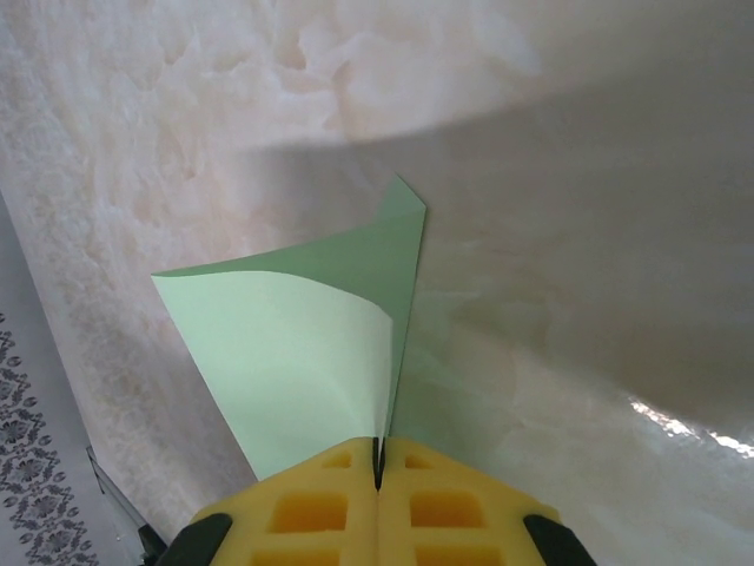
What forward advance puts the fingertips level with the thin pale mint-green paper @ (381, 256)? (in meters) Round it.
About 0.05 m, forward only.

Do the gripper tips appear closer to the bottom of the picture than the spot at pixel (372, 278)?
Yes.

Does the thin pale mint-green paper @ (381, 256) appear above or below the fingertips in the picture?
In the picture, the thin pale mint-green paper @ (381, 256) is above the fingertips.

